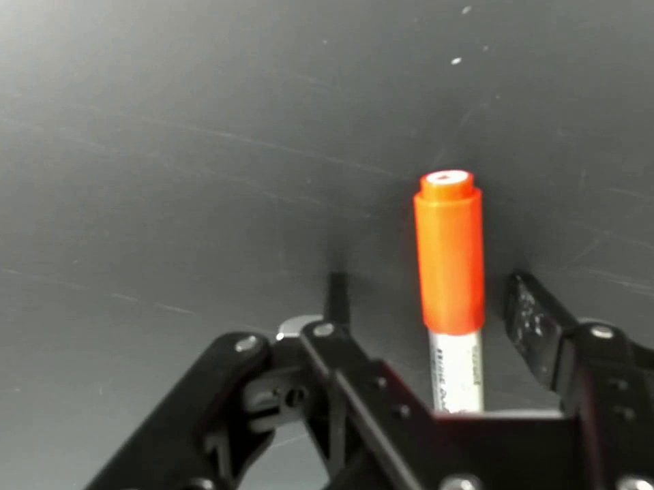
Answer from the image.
Before I do anything, I need to know how wide the red cap is. Measure in centimetres. Answer: approx. 1.9 cm
Let me know the length of the red cap. Measure in centimetres. Answer: approx. 5.1 cm
Quick one: depth of the pale printed barrel? Measure in centimetres. Answer: approx. 16.4 cm
